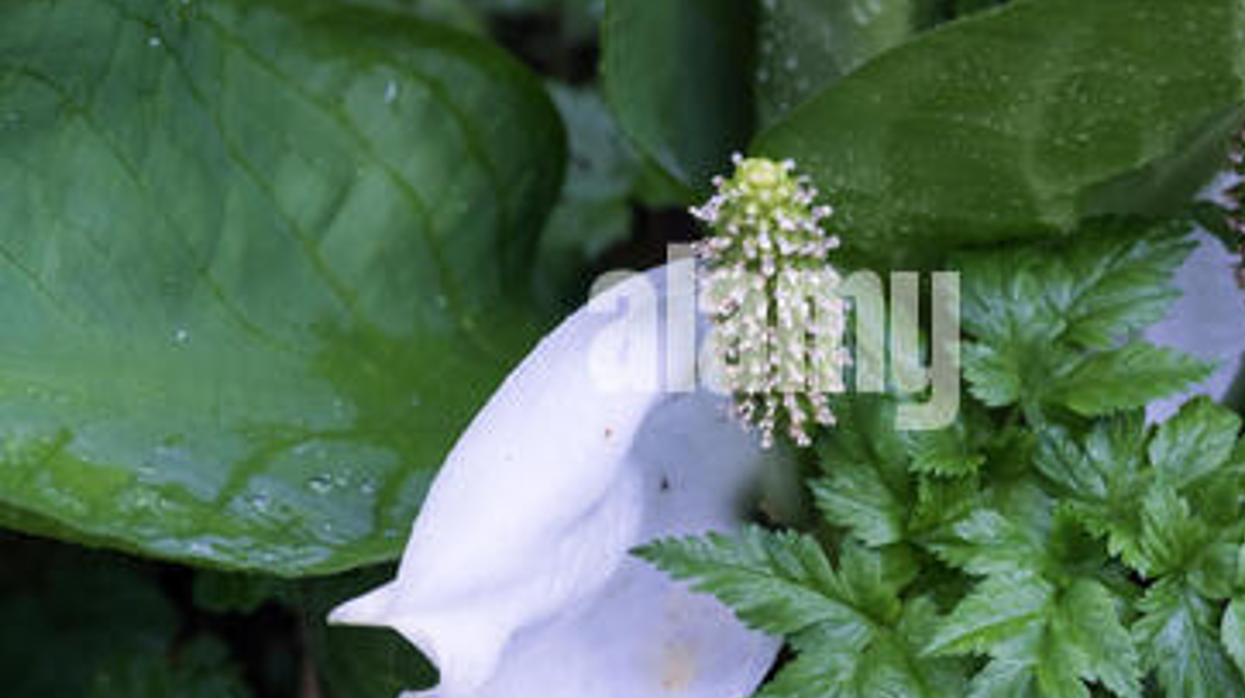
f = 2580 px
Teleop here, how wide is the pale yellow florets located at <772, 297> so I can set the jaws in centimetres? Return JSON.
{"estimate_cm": 2.2}

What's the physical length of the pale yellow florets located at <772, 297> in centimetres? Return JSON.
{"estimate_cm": 4.5}

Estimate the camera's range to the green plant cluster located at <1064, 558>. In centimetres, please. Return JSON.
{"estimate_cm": 42.6}

